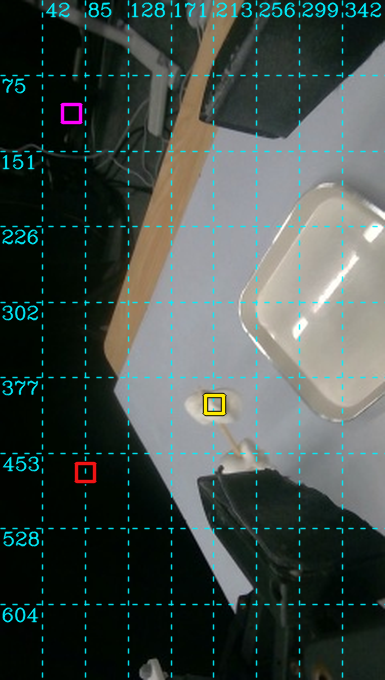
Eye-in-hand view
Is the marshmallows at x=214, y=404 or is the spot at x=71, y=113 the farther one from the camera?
the spot at x=71, y=113

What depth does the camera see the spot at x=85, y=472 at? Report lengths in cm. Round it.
about 91 cm

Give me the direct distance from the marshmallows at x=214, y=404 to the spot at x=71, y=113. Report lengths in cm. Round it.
about 177 cm

